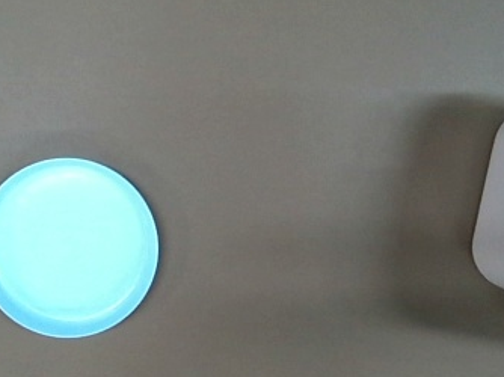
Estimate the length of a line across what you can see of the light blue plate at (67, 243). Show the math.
Actual size ≈ 18.5 cm
Opposite edges: (67, 159), (67, 337)
Size in pixels = 337 − 159 = 178 px
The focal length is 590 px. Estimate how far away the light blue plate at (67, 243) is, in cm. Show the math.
Distance from the camera = focal length × actual size / size in pixels = 590 × 18.5 / 178 = 61.3 cm
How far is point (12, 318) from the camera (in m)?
0.62
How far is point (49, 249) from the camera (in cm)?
61.2
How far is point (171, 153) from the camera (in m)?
0.61
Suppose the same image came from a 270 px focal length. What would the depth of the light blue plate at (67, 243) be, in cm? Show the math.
Distance from the camera = focal length × actual size / size in pixels = 270 × 18.5 / 178 = 28.1 cm
